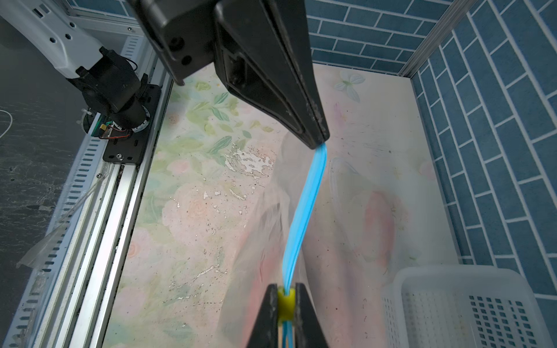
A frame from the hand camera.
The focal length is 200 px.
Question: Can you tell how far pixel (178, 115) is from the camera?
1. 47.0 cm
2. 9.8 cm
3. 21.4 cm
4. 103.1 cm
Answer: 1

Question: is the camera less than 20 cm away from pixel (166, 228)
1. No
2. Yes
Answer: 1

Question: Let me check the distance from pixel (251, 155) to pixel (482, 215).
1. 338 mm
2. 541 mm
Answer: 2

